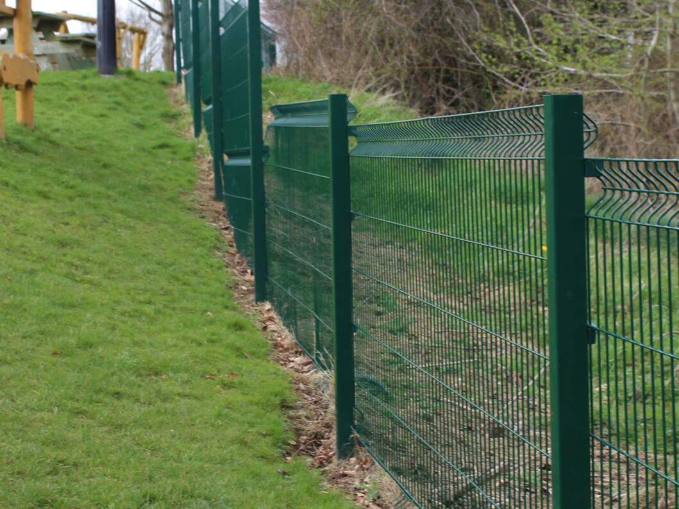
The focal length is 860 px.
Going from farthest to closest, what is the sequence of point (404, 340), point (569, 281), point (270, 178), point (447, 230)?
1. point (270, 178)
2. point (404, 340)
3. point (447, 230)
4. point (569, 281)

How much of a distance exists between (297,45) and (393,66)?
2.16 m

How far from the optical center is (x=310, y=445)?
467cm

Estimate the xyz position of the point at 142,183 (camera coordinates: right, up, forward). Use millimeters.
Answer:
(-2209, 792, 9596)

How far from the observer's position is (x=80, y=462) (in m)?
3.79

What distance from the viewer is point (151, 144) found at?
11.3 meters

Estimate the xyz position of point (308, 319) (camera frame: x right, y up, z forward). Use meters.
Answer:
(-0.20, -0.42, 5.54)

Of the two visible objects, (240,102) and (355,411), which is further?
(240,102)

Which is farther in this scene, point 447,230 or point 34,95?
point 34,95

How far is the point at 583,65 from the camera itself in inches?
457

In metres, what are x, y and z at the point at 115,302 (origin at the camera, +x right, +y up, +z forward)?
(-1.60, -0.34, 6.13)

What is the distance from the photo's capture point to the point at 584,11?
1170cm

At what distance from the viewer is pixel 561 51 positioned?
39.0 feet

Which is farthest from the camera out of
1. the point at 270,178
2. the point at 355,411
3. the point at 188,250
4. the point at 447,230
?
the point at 188,250

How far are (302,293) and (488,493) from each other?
2.84 metres

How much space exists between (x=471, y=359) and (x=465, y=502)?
0.56m

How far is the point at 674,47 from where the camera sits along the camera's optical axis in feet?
36.1

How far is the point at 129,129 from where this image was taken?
38.9 ft

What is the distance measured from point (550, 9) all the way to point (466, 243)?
35.3 ft

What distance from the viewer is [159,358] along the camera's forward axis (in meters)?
5.22

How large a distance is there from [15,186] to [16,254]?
1.84 metres

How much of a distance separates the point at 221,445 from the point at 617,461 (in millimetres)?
2536
